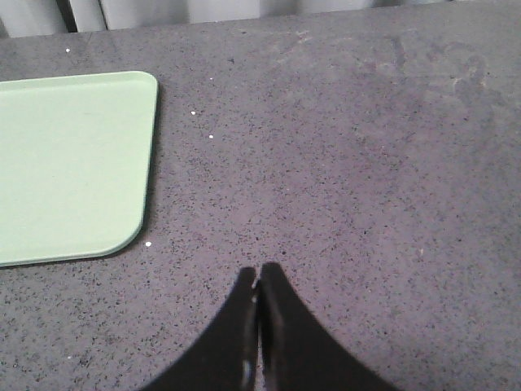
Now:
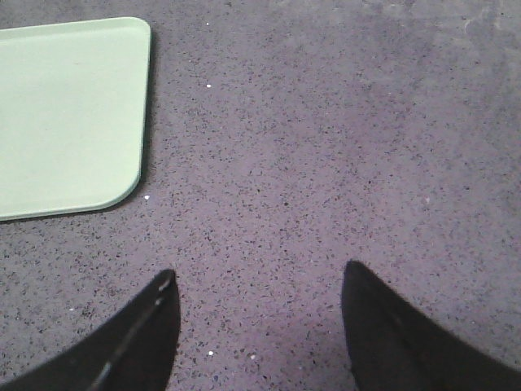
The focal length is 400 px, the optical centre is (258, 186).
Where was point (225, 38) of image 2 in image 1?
[228, 92]
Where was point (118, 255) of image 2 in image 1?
[118, 302]
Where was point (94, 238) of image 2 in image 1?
[95, 284]
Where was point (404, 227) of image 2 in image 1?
[399, 278]
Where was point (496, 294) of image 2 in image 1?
[490, 347]
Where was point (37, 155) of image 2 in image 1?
[43, 202]
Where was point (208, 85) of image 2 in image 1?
[211, 136]
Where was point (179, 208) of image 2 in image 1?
[179, 255]
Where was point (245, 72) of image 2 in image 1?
[246, 124]
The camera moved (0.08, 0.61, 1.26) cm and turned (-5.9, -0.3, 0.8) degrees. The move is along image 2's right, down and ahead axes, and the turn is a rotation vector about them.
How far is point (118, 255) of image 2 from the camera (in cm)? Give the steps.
Match in image 1: (118, 302)
Lens distortion: small
Corrected for the turn = (118, 302) rotated by (5.9, 0.3, -0.8) degrees = (125, 260)
Disparity in x = 125 − 118 = 7 px, too small to triangulate
Depth ≈ 31.0 cm
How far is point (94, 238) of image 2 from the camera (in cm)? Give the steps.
Match in image 1: (95, 284)
Lens distortion: small
Corrected for the turn = (95, 284) rotated by (5.9, 0.3, -0.8) degrees = (102, 243)
Disparity in x = 102 − 94 = 8 px, too small to triangulate
Depth ≈ 32.0 cm
